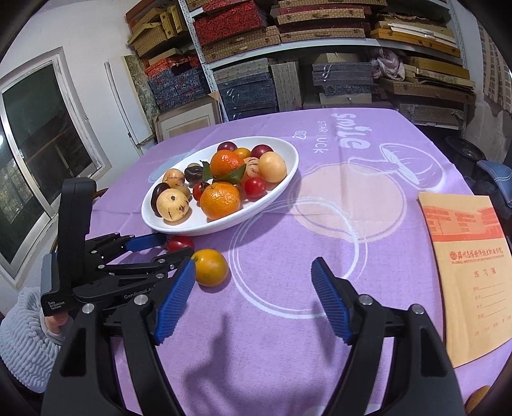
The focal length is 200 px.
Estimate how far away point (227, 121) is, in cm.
135.8
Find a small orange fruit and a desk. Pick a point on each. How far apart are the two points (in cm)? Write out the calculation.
Small orange fruit: at (210, 267), depth ≈ 17.7 cm
Desk: at (368, 230), depth ≈ 18.8 cm
Offset across the image ≈ 17.0 cm
Depth offset = 18.8 - 17.7 = 1.1 cm
Straight-line distance = √(offset across the image² + depth offset²) = √(17.0² + 1.1²) = 17.0 cm
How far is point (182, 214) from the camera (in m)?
0.26
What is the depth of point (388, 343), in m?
0.10
